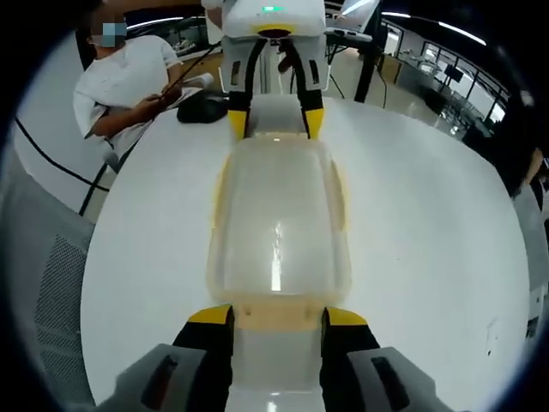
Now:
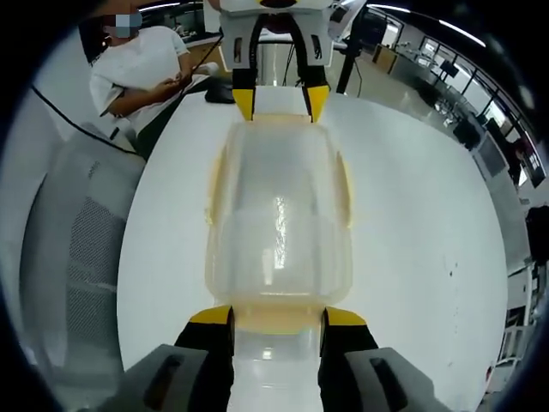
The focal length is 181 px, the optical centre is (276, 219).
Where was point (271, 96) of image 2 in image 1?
[271, 107]
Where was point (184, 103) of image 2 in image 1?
[156, 123]
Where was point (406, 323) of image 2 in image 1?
out of view
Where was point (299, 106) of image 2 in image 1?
hidden
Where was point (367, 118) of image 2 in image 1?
[409, 139]
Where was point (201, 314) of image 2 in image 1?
on the gripper
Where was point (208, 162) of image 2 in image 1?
[163, 236]
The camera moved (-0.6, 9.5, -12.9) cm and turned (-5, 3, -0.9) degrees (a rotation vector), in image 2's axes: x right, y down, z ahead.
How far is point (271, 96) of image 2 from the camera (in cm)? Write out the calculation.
Match in image 1: (271, 107)
Lens distortion: too large to triangulate
Depth by eye: about 36.4 cm
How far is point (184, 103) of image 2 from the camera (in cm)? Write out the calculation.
Match in image 1: (156, 123)
Lens distortion: too large to triangulate
Depth by eye: about 35.7 cm
